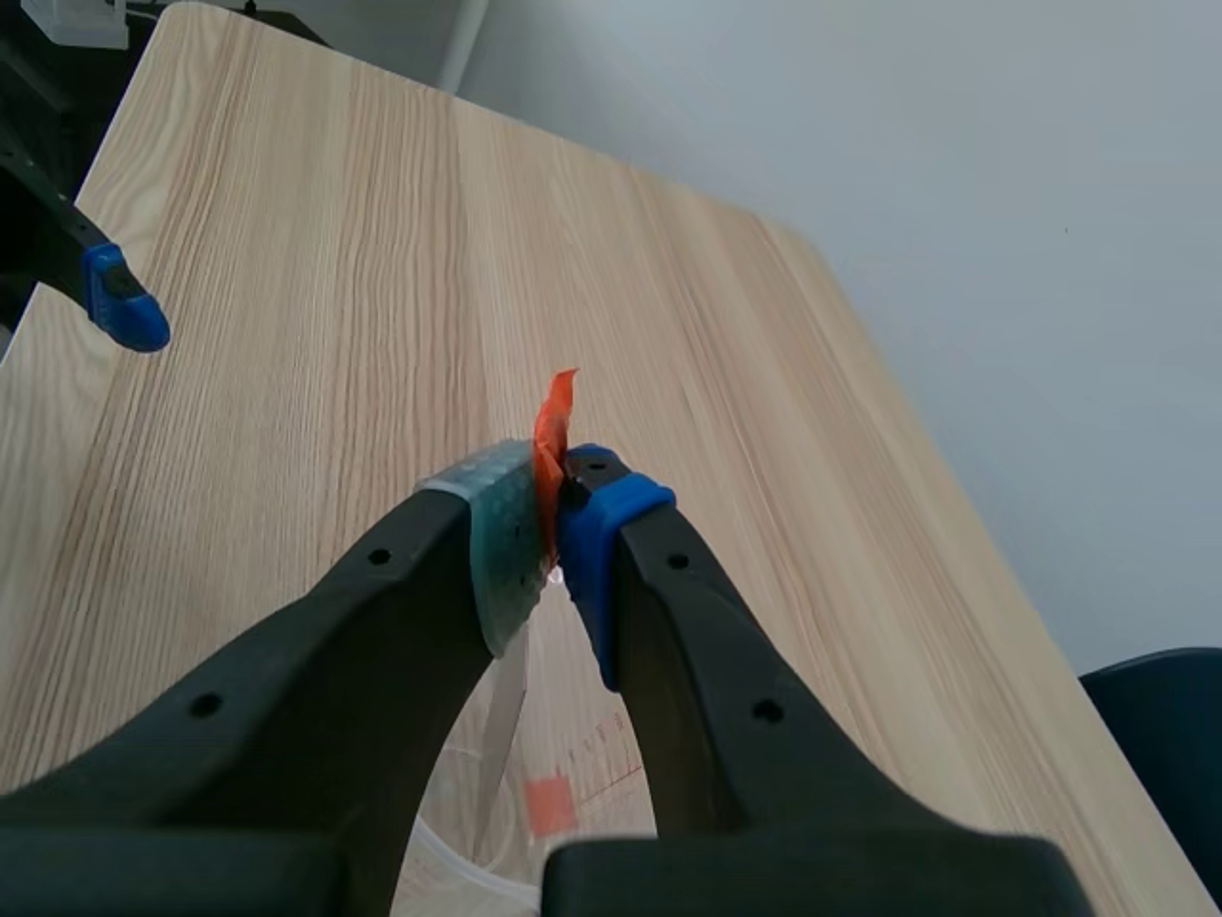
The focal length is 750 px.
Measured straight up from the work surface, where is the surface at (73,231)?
It's 3.9 in up.
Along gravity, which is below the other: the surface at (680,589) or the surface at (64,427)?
It's the surface at (64,427).
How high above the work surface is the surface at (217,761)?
It's 8.2 in up.
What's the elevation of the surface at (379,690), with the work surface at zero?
Its height is 7.6 in.
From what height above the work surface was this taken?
It's 10.8 in up.
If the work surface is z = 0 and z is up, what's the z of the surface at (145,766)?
Its height is 8.1 in.
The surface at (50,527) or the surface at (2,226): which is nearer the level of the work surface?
The surface at (50,527) is lower.
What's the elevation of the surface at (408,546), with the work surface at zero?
It's 7.8 in up.
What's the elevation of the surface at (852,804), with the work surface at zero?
It's 9.0 in up.
